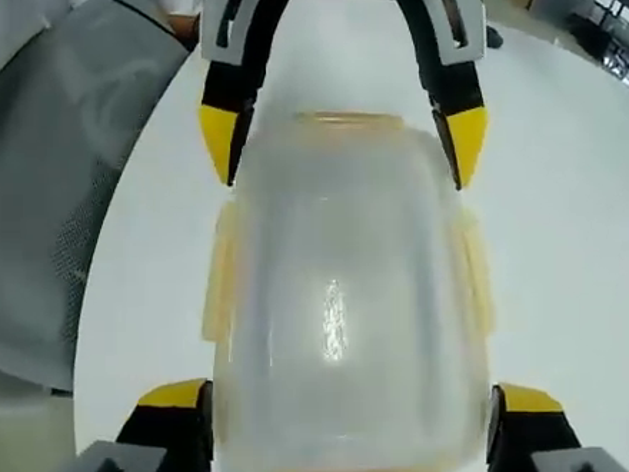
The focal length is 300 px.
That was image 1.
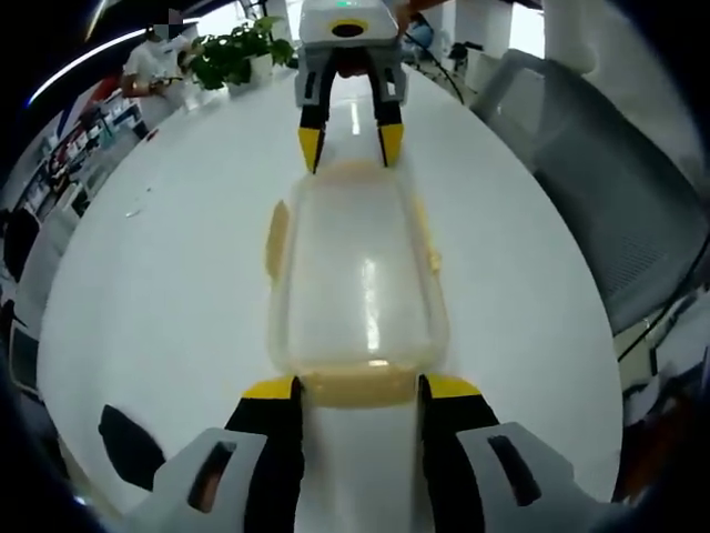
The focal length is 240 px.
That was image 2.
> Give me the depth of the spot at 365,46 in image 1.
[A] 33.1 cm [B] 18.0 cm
A
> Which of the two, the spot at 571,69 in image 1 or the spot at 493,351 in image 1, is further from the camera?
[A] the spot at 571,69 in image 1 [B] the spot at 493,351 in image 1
A
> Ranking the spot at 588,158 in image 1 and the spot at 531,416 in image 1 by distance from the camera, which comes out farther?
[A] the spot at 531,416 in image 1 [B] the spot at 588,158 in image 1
B
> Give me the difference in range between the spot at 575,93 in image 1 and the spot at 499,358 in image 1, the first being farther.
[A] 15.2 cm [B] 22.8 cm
A
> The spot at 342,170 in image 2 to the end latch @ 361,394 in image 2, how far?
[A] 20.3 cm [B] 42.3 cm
A
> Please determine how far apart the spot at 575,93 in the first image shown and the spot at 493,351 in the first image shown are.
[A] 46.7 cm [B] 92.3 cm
A
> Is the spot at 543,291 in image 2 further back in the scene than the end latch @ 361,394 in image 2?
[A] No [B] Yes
B
